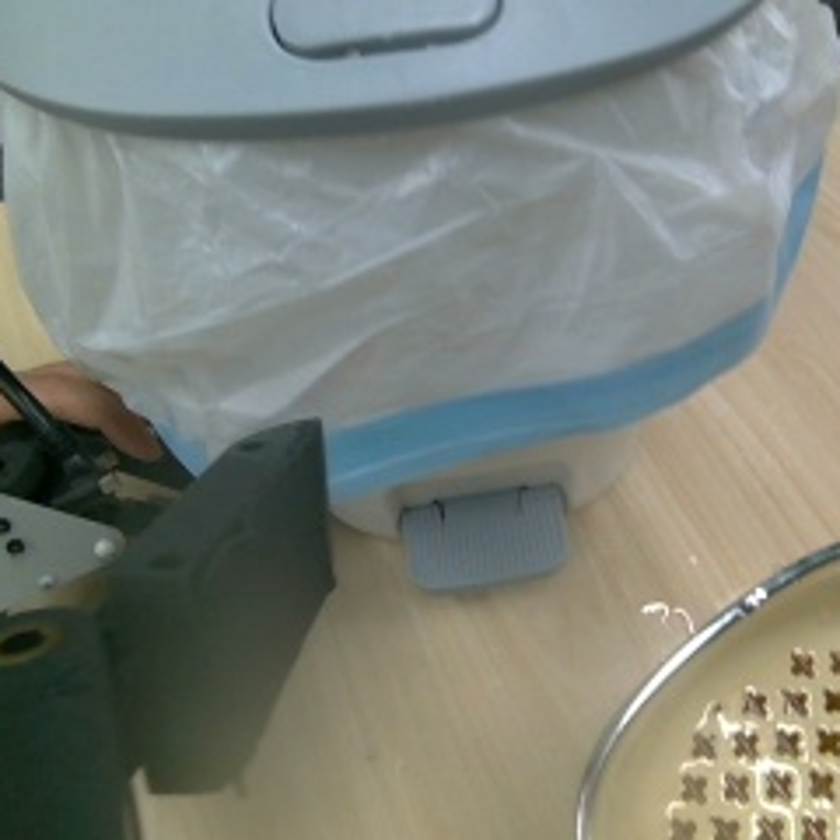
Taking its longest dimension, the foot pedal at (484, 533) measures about 7 cm.
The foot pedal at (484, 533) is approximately 4 cm in width.
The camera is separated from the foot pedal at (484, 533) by 32 cm.
